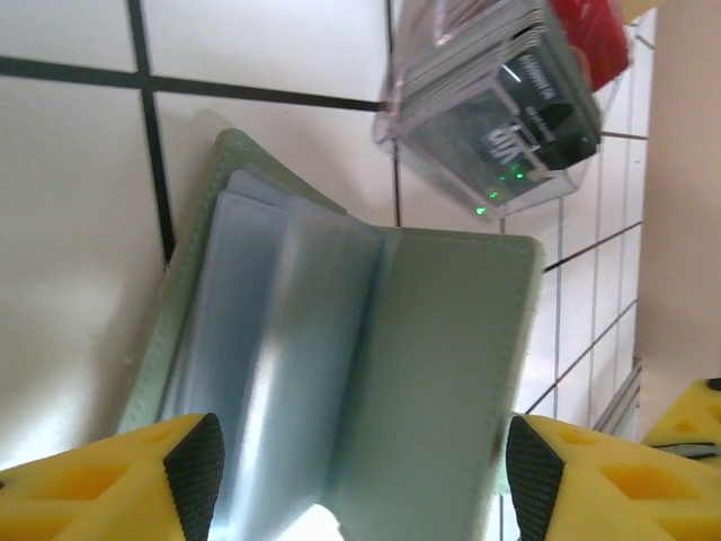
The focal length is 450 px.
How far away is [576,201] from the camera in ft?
1.18

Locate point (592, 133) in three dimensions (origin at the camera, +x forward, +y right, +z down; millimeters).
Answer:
(193, 102, -61)

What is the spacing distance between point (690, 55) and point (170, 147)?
63.8 cm

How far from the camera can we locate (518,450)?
0.289 feet

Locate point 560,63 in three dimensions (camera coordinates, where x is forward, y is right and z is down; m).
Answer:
(0.159, 0.073, -0.075)

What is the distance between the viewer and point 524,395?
316 mm

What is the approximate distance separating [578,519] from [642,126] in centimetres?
56.8

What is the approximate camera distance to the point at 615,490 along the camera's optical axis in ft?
0.20

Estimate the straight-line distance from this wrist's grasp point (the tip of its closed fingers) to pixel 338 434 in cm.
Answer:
4.7

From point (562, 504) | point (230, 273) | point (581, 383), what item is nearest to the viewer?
point (562, 504)

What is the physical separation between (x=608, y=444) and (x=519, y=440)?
0.65 inches

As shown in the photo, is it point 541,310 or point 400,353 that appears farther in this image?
point 541,310

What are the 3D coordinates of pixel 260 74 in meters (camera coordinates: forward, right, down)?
(0.135, -0.030, -0.060)

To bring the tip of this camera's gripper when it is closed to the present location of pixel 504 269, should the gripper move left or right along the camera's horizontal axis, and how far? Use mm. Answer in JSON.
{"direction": "right", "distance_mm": 34}

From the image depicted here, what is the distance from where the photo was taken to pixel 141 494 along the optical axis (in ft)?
0.21

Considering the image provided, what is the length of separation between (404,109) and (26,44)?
0.400 feet

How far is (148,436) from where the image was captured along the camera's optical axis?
0.08 metres

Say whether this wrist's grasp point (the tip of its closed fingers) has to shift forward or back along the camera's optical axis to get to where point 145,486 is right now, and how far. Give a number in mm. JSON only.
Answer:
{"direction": "back", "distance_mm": 30}

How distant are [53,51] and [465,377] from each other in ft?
0.39

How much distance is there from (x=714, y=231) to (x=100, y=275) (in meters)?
0.67

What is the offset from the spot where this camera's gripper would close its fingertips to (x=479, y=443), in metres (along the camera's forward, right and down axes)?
(0.009, 0.027, 0.005)

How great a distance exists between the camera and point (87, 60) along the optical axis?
0.10 meters

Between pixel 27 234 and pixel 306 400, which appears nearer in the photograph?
pixel 27 234

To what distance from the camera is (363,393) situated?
0.441 feet

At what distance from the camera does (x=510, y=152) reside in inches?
7.59

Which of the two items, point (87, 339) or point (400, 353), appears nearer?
point (87, 339)

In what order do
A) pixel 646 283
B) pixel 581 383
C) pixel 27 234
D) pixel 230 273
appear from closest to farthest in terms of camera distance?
1. pixel 27 234
2. pixel 230 273
3. pixel 581 383
4. pixel 646 283
